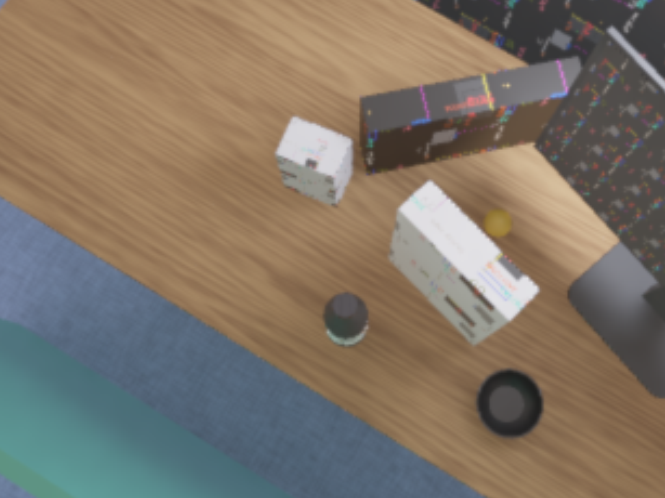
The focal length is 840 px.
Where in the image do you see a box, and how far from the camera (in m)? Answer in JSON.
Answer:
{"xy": [462, 115], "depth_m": 1.122}

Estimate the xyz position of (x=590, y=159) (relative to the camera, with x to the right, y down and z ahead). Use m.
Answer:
(0.332, -0.116, 1.057)

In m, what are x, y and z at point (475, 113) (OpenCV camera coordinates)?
(0.194, -0.184, 1.124)

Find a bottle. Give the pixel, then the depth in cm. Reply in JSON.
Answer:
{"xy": [345, 319], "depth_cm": 105.6}

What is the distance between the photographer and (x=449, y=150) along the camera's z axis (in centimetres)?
126.5

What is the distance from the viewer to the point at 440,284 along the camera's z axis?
3.656ft

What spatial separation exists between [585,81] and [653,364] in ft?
1.66

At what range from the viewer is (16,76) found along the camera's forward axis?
4.456 feet

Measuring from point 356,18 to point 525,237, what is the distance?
452 millimetres

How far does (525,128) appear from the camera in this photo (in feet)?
4.05

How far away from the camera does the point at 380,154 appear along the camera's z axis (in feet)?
4.00

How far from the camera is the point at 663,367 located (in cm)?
122.7

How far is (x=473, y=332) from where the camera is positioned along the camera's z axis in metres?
1.18

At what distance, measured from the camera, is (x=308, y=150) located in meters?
1.15

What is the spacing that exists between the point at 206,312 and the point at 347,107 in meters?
0.39
